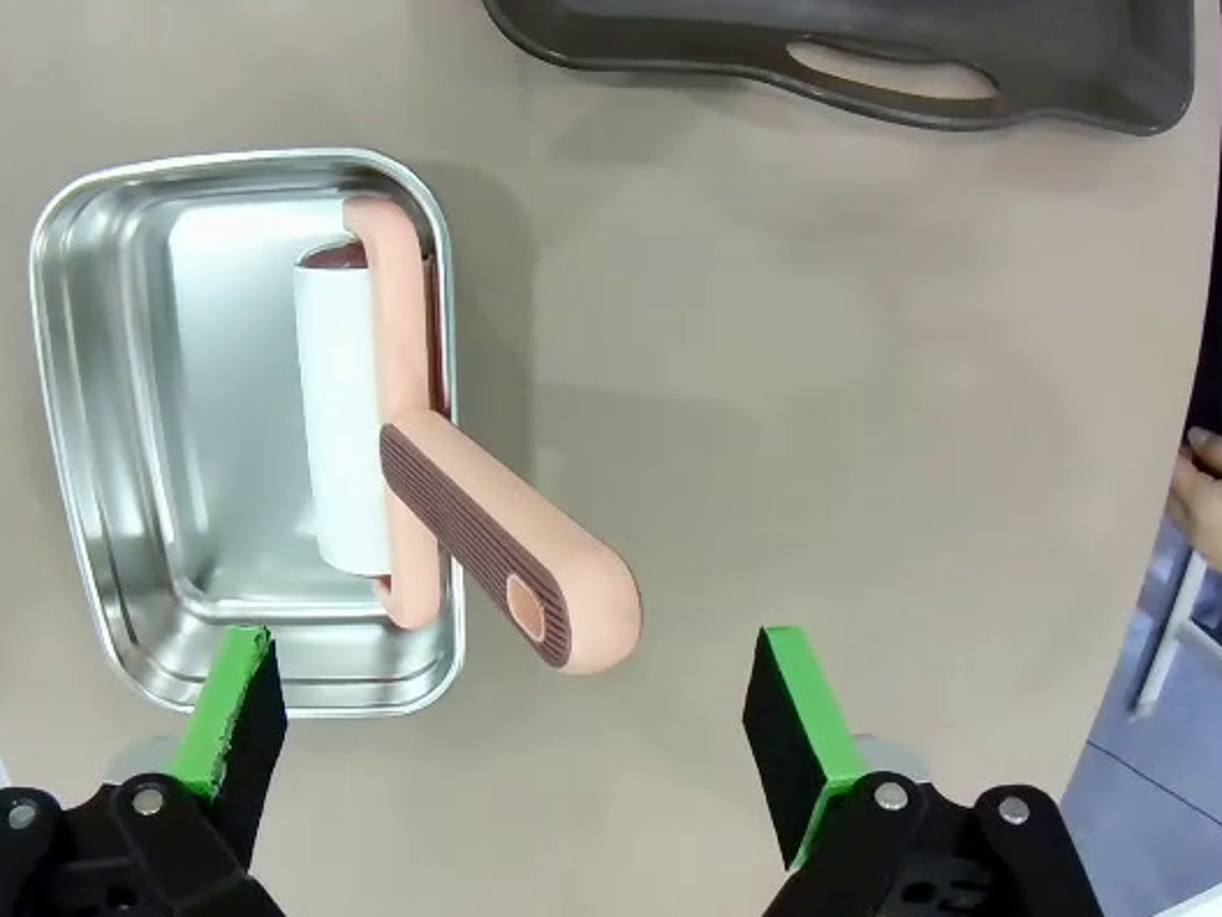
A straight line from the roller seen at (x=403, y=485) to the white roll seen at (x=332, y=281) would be 6.4 centimetres long.
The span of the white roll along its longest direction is 10.6 centimetres.
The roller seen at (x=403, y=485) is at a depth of 22.6 centimetres.
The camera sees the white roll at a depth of 23.7 centimetres.
